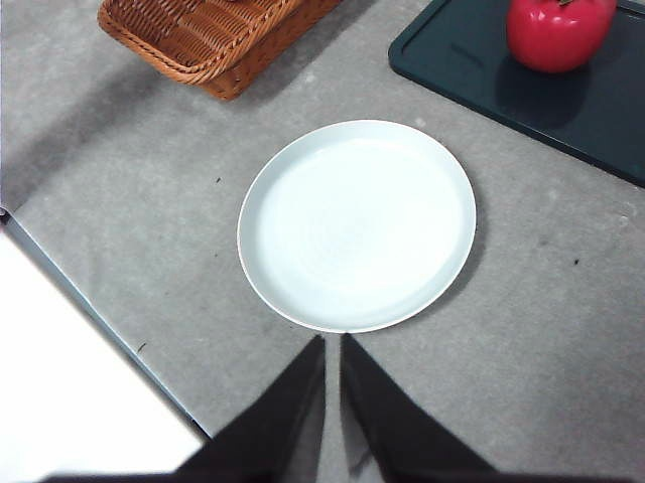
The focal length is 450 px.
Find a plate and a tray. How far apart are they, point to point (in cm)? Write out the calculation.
Plate: pixel (357, 221), depth: about 36.6 cm
Tray: pixel (586, 111), depth: about 36.5 cm
Offset in the image plane: about 20.3 cm
Depth offset = 36.6 - 36.5 = 0.1 cm
Straight-line distance = sqrt(offset in the image plane^2 + depth offset^2) = sqrt(20.3^2 + 0.1^2) = 20.3 cm
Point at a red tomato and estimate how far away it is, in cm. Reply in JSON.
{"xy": [554, 35], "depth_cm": 34.2}
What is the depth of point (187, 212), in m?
0.411
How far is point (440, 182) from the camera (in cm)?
36.3
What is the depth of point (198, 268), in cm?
38.3
